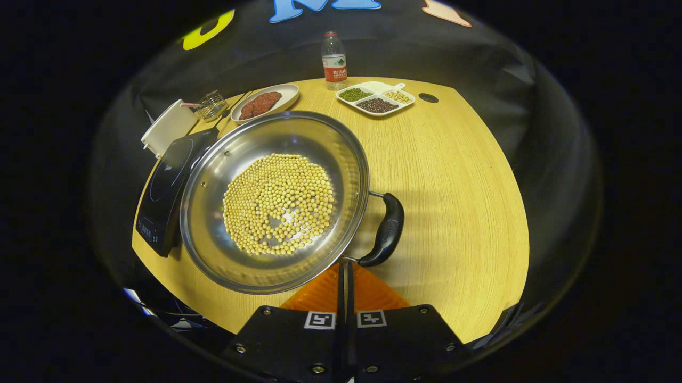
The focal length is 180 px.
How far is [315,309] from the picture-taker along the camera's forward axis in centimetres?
7.6

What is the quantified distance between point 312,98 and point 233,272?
0.470 meters

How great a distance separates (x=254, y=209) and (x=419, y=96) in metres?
0.485

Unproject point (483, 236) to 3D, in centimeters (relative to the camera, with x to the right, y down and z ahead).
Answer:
(21.2, 7.1, 18.4)

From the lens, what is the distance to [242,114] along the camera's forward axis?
0.364m

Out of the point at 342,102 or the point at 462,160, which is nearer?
the point at 462,160

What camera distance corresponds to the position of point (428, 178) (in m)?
0.241

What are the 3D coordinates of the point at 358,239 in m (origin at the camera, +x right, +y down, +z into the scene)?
(0.021, 0.062, 0.209)

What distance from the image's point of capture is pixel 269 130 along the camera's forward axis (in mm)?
242

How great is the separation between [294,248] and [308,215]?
2.04 inches

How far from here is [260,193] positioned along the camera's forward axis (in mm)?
237

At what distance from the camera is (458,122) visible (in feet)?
0.990

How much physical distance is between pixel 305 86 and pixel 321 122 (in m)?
0.382

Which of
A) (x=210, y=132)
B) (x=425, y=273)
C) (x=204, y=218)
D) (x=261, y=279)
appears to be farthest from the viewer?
(x=210, y=132)

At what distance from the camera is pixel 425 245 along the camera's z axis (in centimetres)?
19.4

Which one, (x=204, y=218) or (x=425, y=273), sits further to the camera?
(x=204, y=218)

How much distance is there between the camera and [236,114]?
37.5cm

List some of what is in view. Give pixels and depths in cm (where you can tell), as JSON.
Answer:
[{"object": "white toaster", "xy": [168, 127]}, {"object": "wooden table", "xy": [452, 186], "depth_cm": 23.0}, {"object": "steel pot", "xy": [212, 223], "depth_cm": 20.6}, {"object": "black induction cooktop", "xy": [165, 186]}, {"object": "water bottle", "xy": [333, 55]}, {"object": "small wire rack", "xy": [211, 105]}]
